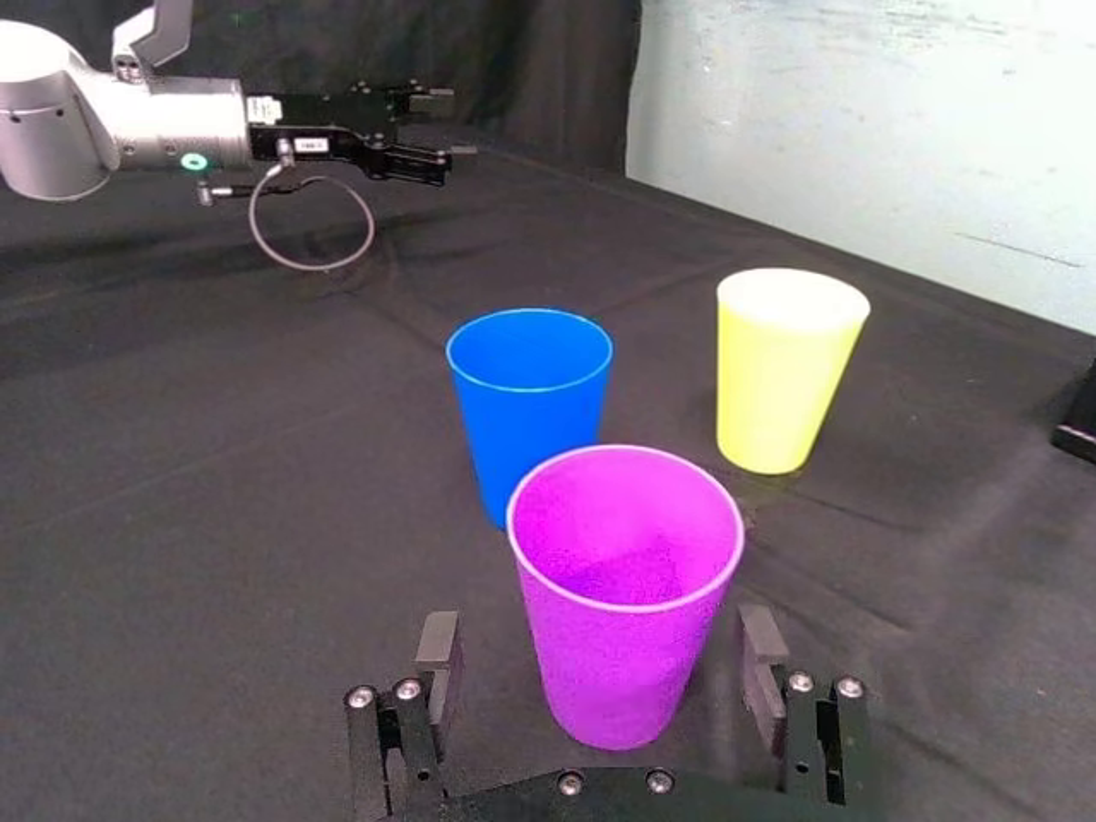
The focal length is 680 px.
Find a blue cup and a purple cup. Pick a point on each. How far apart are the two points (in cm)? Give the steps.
Blue cup: pixel (528, 410), depth: about 23.9 cm
Purple cup: pixel (625, 591), depth: about 23.9 cm
Gap across the image: about 7.3 cm
Depth gap = 23.9 - 23.9 = 0.0 cm
Distance = sqrt(gap across the image^2 + depth gap^2) = sqrt(7.3^2 + 0.0^2) = 7.3 cm
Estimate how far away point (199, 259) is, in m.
0.540
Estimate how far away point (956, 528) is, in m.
0.294
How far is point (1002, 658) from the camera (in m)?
0.240
